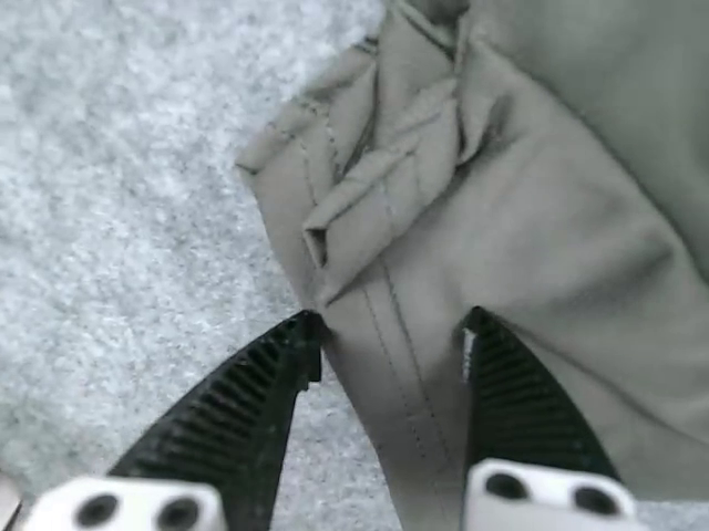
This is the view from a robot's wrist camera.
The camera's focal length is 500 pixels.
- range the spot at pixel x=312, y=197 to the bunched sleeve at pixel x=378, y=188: 1.4 centimetres.
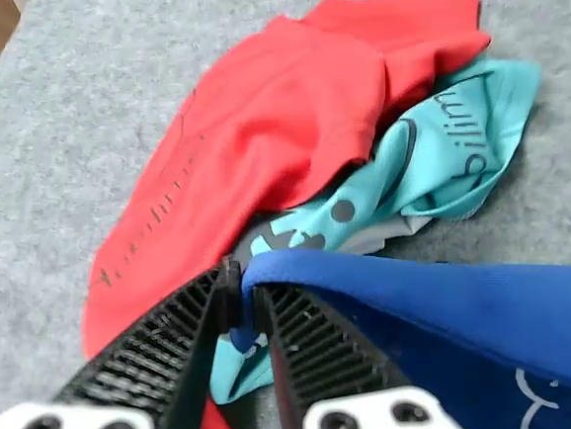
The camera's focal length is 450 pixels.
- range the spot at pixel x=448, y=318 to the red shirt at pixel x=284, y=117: 10.1 centimetres.
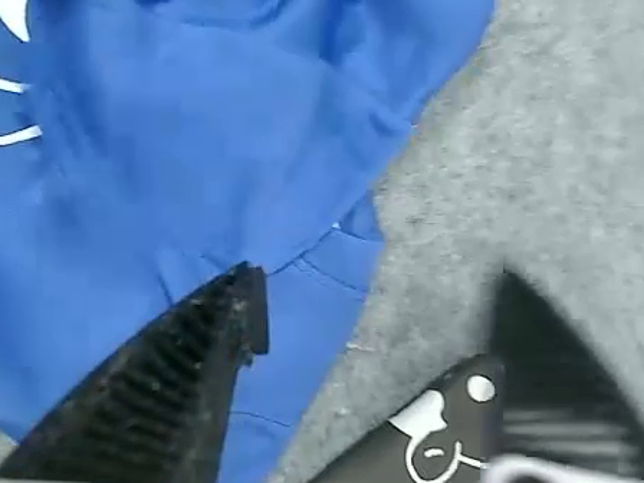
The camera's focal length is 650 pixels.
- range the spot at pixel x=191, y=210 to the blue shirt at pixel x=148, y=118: 3.6 centimetres.
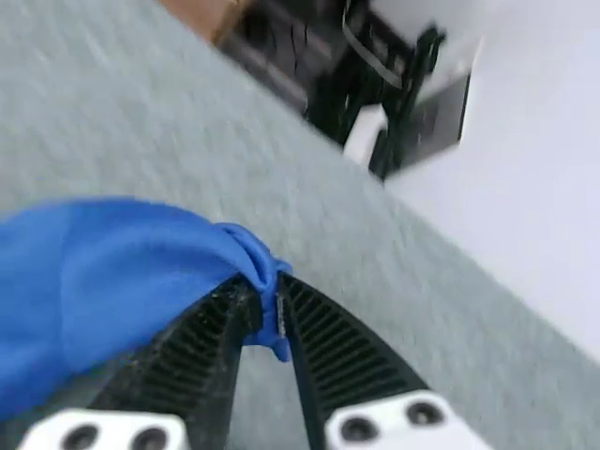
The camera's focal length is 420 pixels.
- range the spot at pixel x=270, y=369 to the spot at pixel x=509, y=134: 63.9 centimetres.
